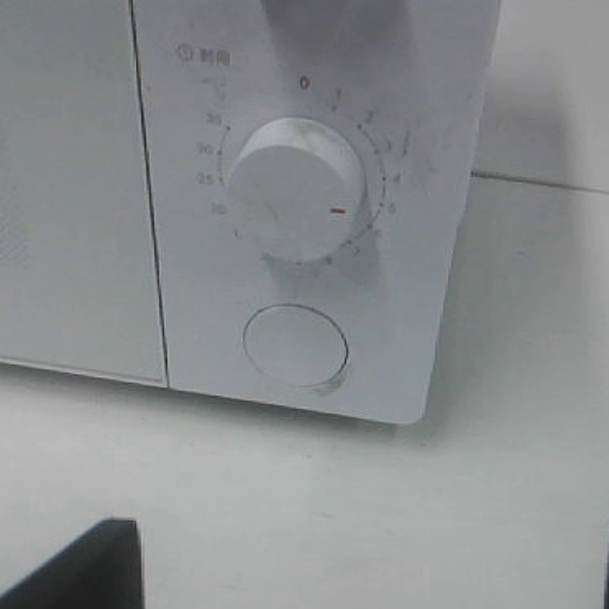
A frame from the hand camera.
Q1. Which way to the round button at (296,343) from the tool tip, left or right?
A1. Hmm, left.

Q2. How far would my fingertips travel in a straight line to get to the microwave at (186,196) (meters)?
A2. Estimated at 0.161 meters.

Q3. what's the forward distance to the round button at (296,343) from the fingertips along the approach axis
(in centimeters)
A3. About 15.9 centimeters, forward only.

